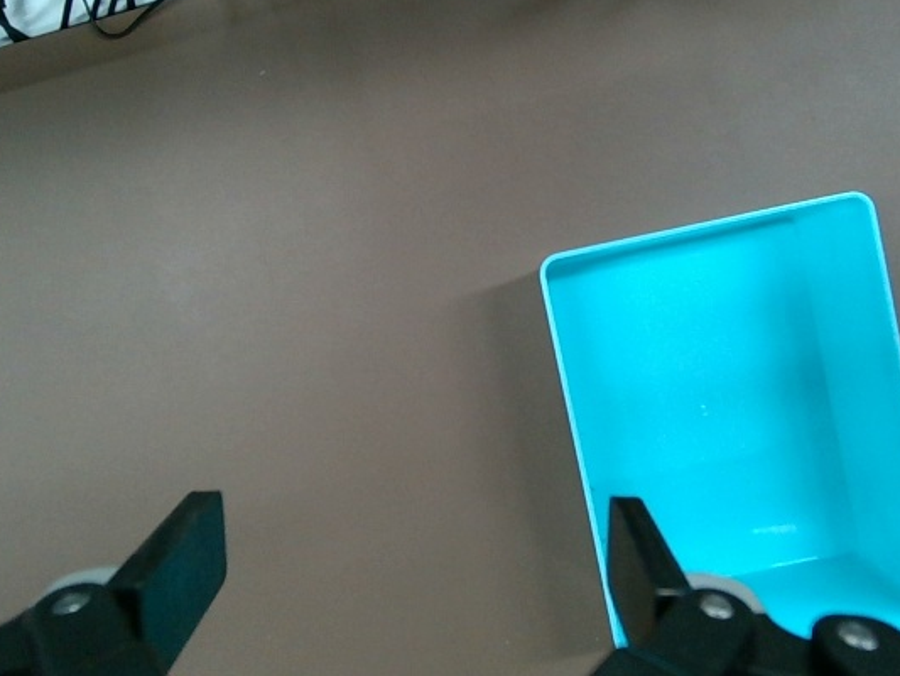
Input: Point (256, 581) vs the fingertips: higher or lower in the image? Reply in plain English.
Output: Point (256, 581) is lower in the image.
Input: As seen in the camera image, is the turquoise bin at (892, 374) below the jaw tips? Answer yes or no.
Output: No.
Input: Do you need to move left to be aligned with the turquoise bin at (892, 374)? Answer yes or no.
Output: No.
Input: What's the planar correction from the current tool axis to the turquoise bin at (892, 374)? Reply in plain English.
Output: Shift 32.2 cm right and 4.9 cm down.
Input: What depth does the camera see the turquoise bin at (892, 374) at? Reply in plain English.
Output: Approximately 46.8 cm.
